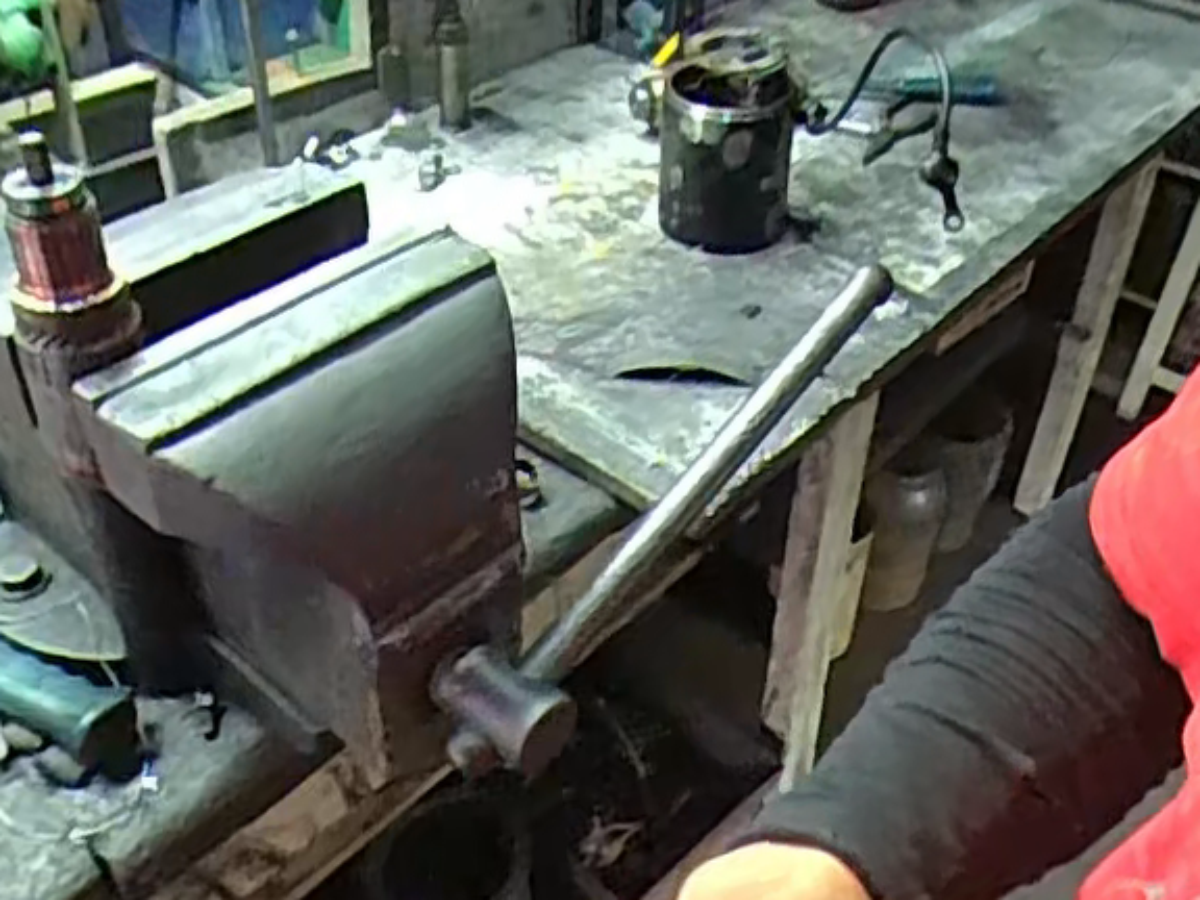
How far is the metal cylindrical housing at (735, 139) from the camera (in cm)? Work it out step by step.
Edges: (729, 55), (724, 253)
Actual size ~ 16.9 cm
Size in pixels = sqrt((729 - 724)**2 + (253 - 55)**2) = 198 px
Focal length ~ 1220 px
Depth = focal length * actual size / size in pixels = 1220 * 16.9 / 198 = 104.1 cm
